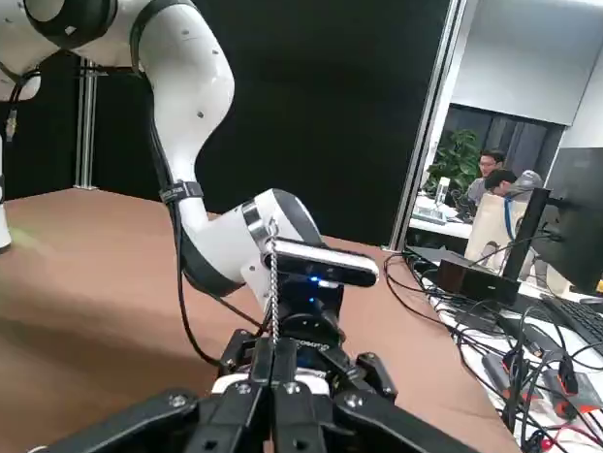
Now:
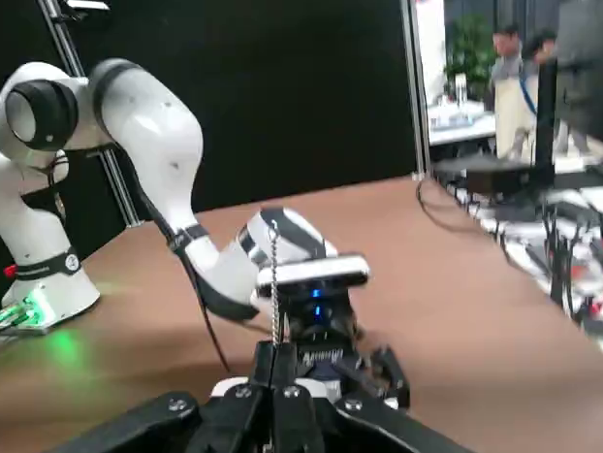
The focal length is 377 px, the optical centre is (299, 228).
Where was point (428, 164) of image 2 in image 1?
[401, 241]
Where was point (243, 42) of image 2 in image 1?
[273, 57]
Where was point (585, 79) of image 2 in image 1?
[568, 218]
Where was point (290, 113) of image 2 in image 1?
[291, 141]
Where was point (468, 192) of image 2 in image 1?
[433, 283]
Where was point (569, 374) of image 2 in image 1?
out of view
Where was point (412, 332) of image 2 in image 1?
hidden
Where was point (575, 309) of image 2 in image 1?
[526, 439]
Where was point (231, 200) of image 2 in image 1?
hidden
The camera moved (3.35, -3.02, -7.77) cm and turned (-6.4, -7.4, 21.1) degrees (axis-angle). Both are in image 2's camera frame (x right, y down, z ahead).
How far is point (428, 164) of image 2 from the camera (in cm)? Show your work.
Same point in image 1: (401, 241)
Lens distortion: small
Corrected for the turn = (401, 241) rotated by (6.4, 7.4, -21.1) degrees = (445, 150)
Parallax in x = 445 - 428 = 17 px
Pixels from centre = 445 - 299 = 146 px
Depth = (focal length × move right - pixels from centre × move ahead) / parallax = (377 × 3.35 - 146 × (-7.77)) / 17 = (1262.95 - (-1134.42)) / 17 = 2397.37 / 17 = 141.0 cm
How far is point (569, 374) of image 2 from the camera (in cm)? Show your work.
Same point in image 1: out of view, so can't triangulate
Depth by eye ≈ 46.5 cm
